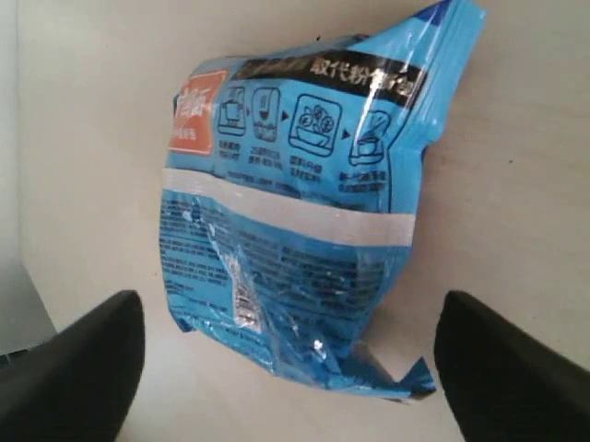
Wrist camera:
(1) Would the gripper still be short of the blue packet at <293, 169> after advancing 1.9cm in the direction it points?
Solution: yes
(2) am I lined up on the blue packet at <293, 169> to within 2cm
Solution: no
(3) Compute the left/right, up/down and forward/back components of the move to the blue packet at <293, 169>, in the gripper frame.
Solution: right 0.1cm / up 3.3cm / forward 3.1cm
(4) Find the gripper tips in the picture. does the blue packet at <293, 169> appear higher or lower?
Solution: higher
